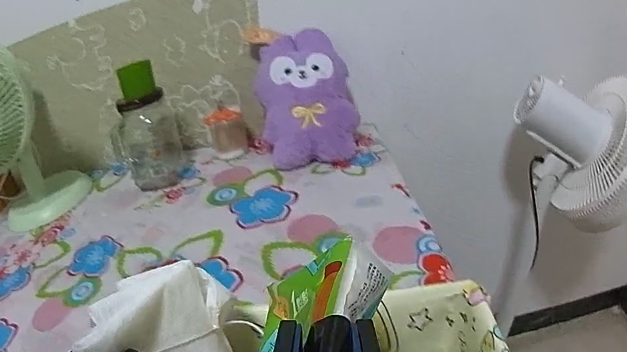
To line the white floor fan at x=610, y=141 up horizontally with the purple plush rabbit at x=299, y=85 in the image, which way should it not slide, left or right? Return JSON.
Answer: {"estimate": "right"}
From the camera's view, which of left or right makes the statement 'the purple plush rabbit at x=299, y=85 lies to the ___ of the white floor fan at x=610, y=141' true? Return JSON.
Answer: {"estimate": "left"}
